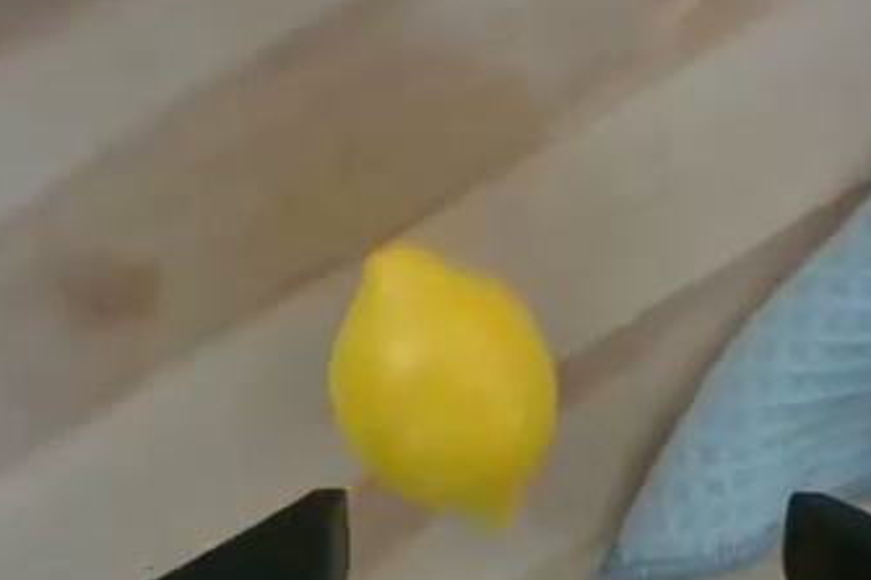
Based on this photo, does the end effector appear right of the small yellow lemon?
Yes
Advancing 1 inch: do the gripper fingertips stop short of the small yellow lemon?
Yes
